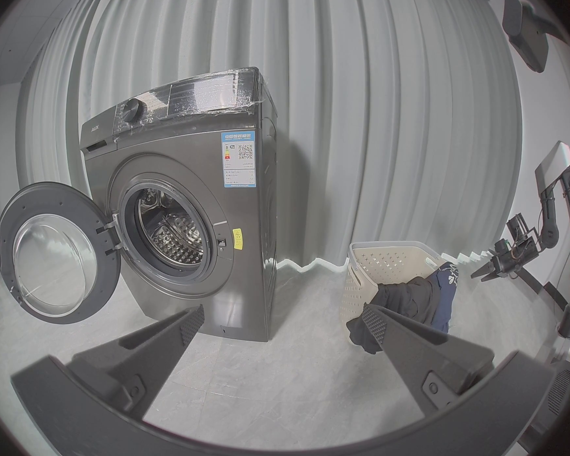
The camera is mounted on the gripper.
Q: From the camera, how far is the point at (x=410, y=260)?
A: 66.6 cm
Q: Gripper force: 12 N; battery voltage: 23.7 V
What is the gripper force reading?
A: The gripper force is 12 N.
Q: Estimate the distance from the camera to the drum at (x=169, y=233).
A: 63.6 cm
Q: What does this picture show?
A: A robot's gripper faces an open front-loading washing machine and a basket of dark clothes in front of a pale curtain.
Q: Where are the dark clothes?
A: They are in the light-coloured basket, partly hanging over its edge.
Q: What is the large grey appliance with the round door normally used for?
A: Washing clothes
